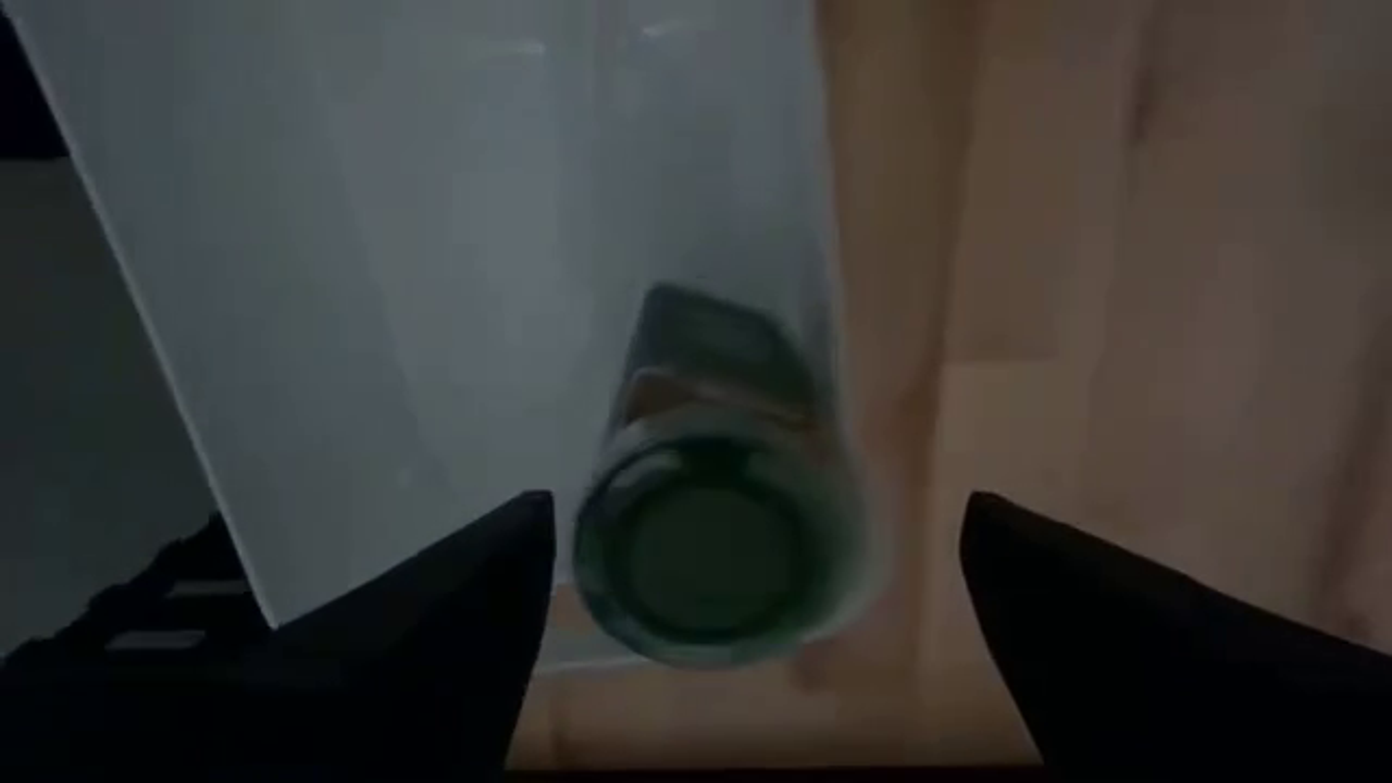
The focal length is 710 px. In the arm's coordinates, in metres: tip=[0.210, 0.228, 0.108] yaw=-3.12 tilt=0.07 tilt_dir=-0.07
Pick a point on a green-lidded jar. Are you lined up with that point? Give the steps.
Green-lidded jar: pixel (707, 542)
Spot straight below the gripper: (769, 508)
Offset right in the picture: about -0.009 m
Offset up in the picture: about -0.006 m
Picture right, in the arm's axes = (cos(yaw), sin(yaw)) = (cos(-3.12), sin(-3.12)) = (-1.000, -0.022)
Picture up, in the arm's axes = (-sin(yaw), cos(yaw)) = (0.022, -1.000)
Move = offset right * picture right + offset up * picture up = -0.009 * (-1.000, -0.022) + (-0.006) * (0.022, -1.000) = (0.009, 0.006) m
New position = tip + move = (0.210, 0.228) + (0.009, 0.006) = (0.219, 0.234) m
Distance to move = sqrt(0.009^2 + 0.006^2) = 0.011 m
Lined up (within 0.02 m)? 0.011 < 0.02, so yes
